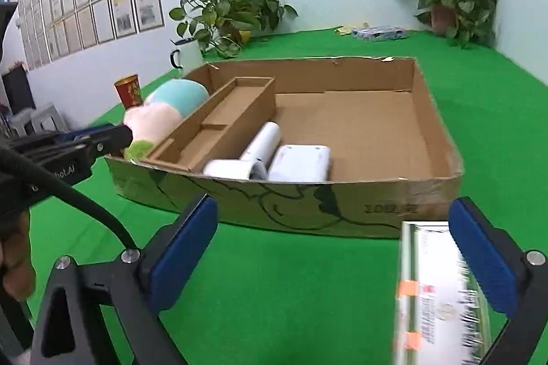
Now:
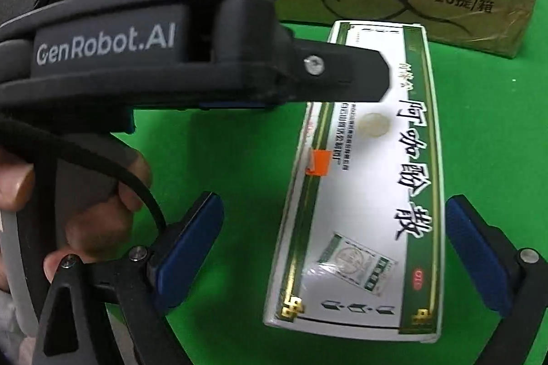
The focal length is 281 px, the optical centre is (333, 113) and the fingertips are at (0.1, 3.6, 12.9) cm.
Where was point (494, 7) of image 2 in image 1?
[419, 208]
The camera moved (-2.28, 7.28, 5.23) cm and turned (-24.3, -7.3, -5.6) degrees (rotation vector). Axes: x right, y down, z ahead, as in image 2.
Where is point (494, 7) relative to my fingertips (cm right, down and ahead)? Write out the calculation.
In image 1: (419, 208)
Lens distortion: too large to triangulate
Estimated depth ≈ 17.6 cm
Right of the camera ≈ 12.1 cm
Down from the camera ≈ -8.0 cm
From the fingertips = (right, down, depth) - fingertips = (12.1, -8.0, 17.6) - (0.1, 3.6, 12.9) = (12.0, -11.6, 4.7) cm
Between the fingers? no
